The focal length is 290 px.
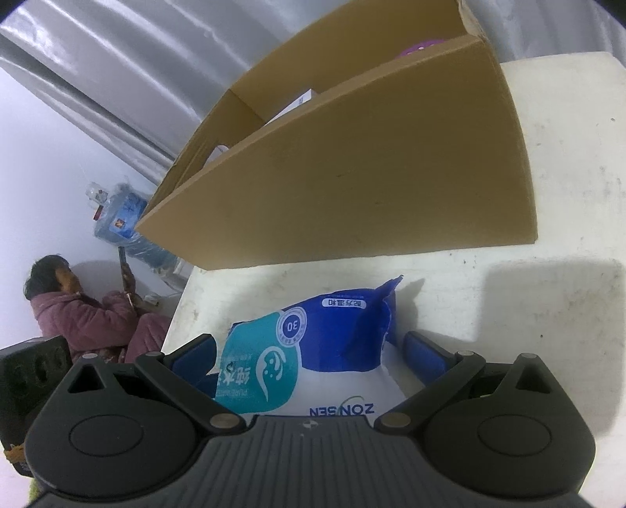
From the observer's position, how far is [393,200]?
0.134 meters

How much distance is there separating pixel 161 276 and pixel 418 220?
1.006 m

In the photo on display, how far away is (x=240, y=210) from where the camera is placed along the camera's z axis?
184mm

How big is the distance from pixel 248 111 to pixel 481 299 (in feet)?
1.286

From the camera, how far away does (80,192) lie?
742 mm

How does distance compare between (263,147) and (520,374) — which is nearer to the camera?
(520,374)

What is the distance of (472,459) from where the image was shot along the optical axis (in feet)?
0.124

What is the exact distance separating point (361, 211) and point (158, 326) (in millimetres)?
785

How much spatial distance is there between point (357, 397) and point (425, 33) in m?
0.344

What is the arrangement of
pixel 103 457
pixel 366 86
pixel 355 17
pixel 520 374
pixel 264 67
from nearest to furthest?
pixel 103 457 → pixel 520 374 → pixel 366 86 → pixel 355 17 → pixel 264 67

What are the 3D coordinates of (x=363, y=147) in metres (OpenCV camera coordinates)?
(0.023, -0.046, 0.111)

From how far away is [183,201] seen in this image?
0.194 meters

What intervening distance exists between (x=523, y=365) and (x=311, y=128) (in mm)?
115

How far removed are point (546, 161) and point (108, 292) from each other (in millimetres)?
1107

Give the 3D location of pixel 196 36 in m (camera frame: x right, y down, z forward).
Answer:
(-0.203, -0.414, 0.391)

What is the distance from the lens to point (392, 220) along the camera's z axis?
0.486 ft

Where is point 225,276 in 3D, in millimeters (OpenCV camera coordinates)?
(-85, 18, 298)

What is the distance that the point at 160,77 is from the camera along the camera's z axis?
44.0cm

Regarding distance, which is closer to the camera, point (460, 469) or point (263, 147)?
point (460, 469)

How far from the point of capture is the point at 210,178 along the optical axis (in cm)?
16.1

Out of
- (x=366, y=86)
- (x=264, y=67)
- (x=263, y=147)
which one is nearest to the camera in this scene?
(x=366, y=86)

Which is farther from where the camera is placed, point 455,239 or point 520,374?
point 455,239

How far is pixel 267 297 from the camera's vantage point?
0.240m
